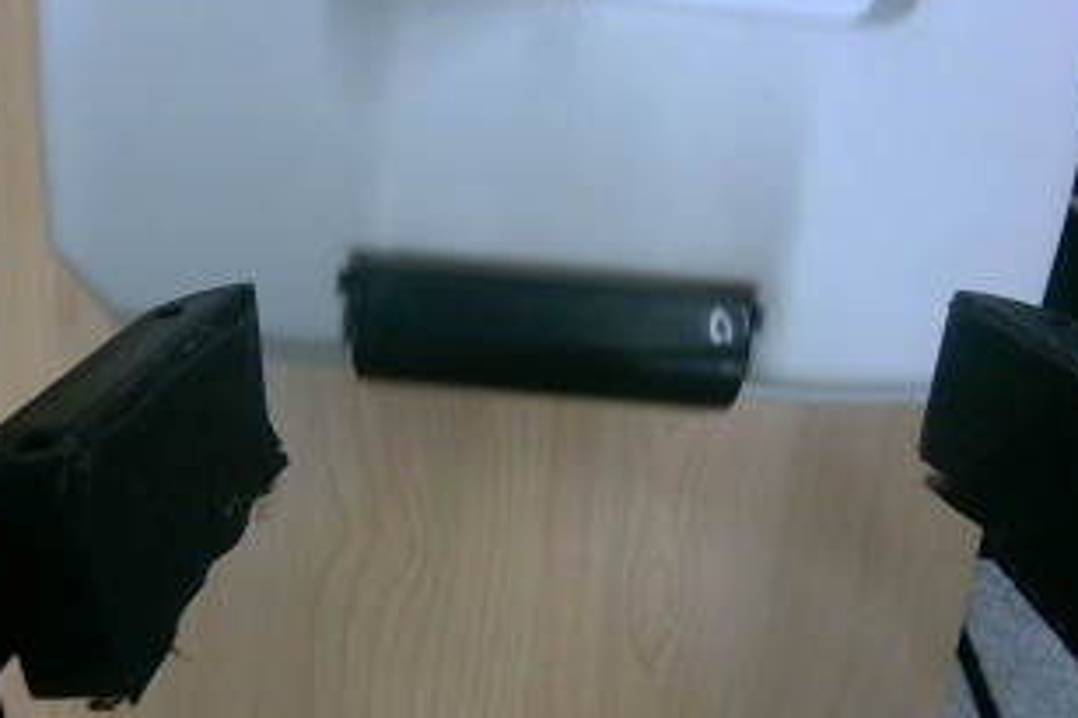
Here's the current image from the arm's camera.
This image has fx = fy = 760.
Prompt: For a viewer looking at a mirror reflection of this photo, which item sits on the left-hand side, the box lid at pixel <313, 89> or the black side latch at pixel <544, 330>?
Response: the black side latch

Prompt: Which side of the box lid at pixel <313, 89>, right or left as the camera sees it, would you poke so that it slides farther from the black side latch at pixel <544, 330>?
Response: right

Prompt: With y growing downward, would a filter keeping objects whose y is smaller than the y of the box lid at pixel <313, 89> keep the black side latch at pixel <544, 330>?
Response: no

